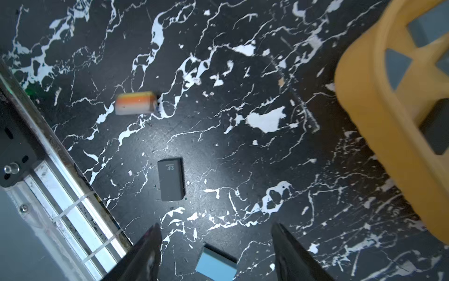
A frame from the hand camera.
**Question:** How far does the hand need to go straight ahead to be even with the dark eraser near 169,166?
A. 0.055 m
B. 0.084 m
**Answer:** B

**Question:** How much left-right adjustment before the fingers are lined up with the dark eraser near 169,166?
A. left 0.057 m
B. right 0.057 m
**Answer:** A

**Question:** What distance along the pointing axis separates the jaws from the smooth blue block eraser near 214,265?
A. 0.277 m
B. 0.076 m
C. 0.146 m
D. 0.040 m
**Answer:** D

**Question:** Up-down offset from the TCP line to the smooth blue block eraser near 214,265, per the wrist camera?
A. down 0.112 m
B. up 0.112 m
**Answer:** A

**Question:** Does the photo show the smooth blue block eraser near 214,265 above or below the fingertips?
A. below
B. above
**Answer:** A

